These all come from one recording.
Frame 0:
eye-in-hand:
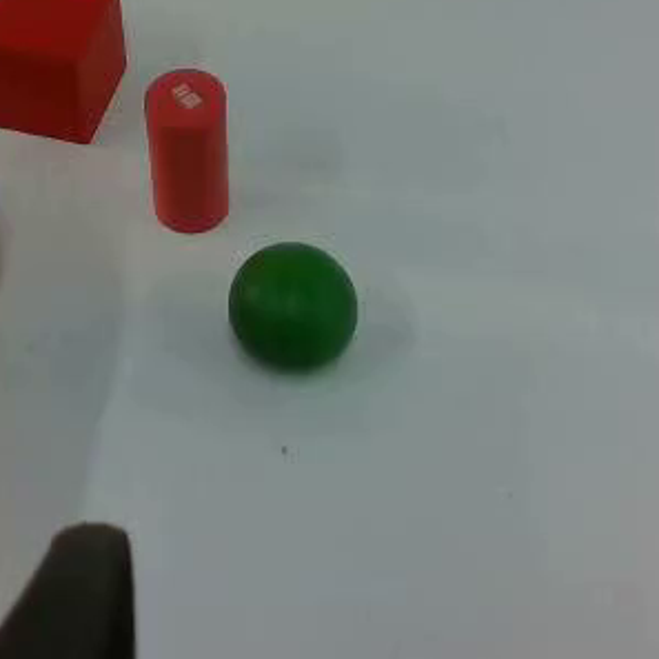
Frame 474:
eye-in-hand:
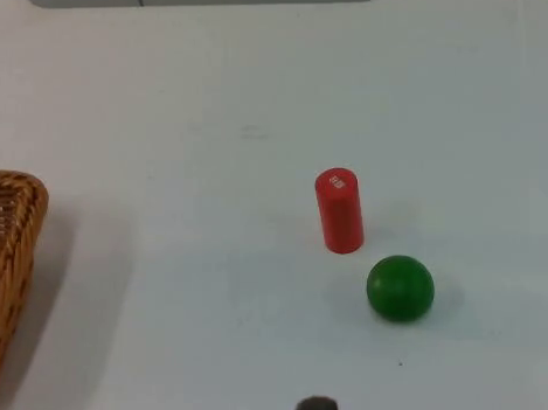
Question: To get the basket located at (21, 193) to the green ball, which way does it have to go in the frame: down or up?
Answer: down

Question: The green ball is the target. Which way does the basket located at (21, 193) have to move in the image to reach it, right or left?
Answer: right

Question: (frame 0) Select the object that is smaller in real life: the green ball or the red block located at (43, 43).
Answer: the green ball

